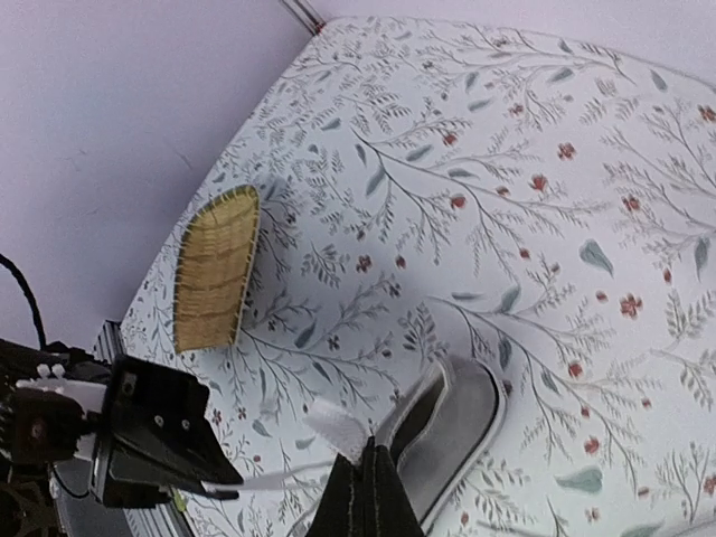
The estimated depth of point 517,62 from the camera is 34.2 cm.
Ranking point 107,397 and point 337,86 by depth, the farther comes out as point 337,86.
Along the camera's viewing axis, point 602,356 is 22.2 cm out.
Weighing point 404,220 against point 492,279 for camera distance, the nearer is point 492,279.
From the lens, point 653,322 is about 20.7 cm away.
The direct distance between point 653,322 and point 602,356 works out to 4.5 cm.
